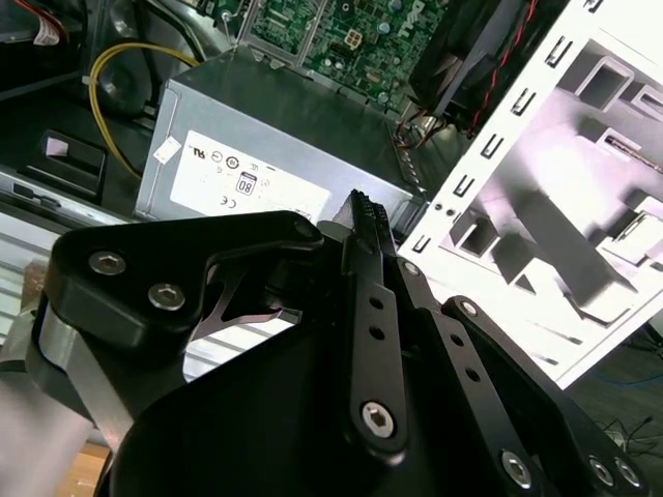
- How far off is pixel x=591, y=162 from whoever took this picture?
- 360 millimetres, roughly.
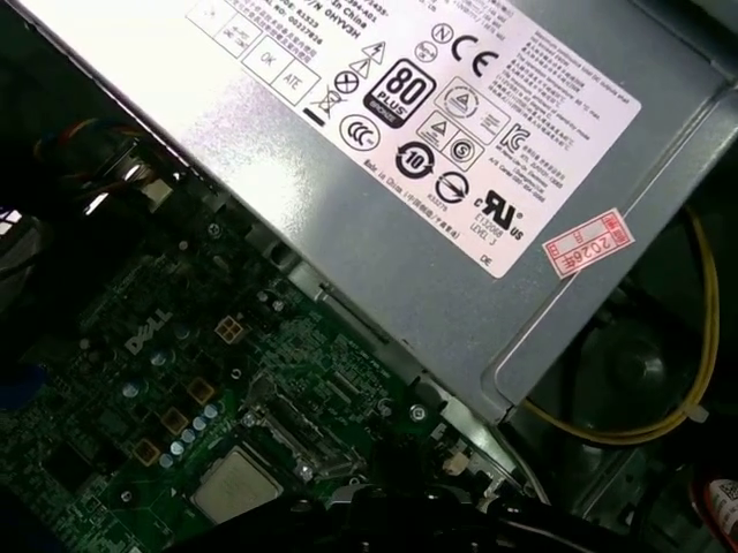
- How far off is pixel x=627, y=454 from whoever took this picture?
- 218 millimetres, roughly.
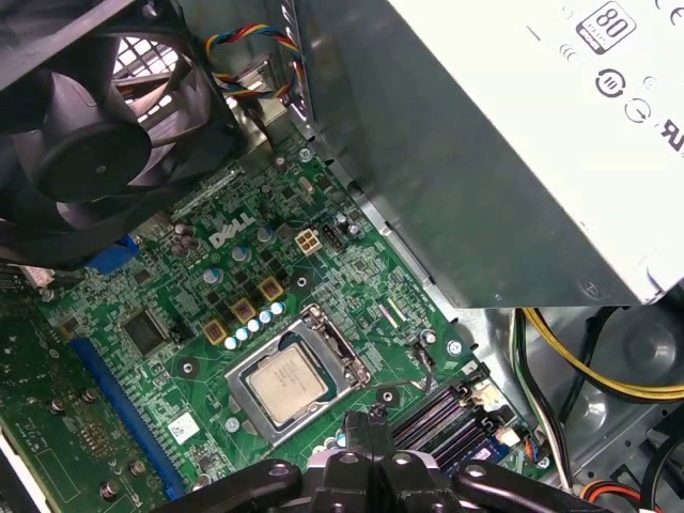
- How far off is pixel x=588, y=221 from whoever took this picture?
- 88 millimetres, roughly.
